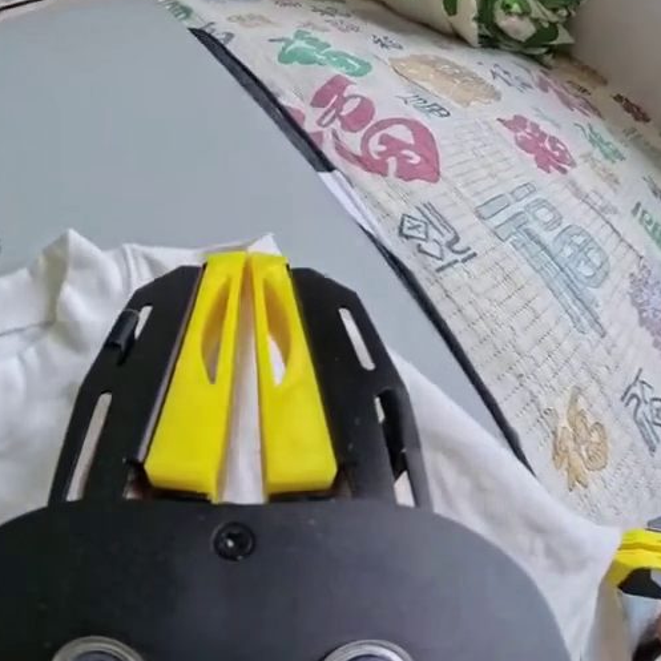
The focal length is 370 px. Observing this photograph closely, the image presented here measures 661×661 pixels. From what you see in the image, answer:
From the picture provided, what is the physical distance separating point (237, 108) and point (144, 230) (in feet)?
0.679

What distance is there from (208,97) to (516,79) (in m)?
0.737

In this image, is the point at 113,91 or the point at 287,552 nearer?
the point at 287,552

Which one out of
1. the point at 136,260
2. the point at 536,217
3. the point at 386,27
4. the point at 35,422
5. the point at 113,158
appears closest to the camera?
the point at 35,422

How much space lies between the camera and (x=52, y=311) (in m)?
0.200

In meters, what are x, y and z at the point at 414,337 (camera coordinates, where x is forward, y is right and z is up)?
(0.268, 0.059, -0.006)

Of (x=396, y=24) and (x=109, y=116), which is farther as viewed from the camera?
(x=396, y=24)

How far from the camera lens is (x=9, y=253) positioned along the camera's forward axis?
21.8 cm

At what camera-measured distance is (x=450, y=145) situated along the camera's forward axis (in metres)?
0.443

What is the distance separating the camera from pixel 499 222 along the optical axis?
0.383 m

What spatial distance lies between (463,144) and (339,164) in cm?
20.6

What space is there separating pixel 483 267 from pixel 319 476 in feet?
1.052

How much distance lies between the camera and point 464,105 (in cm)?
52.7

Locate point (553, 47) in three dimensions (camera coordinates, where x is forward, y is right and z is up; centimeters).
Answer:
(86.0, 76.9, 81.0)

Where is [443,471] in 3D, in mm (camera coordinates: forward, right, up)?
(217, 68, -84)

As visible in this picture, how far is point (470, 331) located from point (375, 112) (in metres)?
0.322

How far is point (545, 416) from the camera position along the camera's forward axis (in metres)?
0.279

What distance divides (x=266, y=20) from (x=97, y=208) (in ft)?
2.024

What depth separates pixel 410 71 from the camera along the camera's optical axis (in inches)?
21.89

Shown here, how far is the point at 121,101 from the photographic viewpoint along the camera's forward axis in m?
0.334

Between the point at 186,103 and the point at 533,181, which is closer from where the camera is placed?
the point at 186,103

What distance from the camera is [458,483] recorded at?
21.6 cm

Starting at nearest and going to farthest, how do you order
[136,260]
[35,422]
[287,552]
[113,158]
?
[287,552] → [35,422] → [136,260] → [113,158]
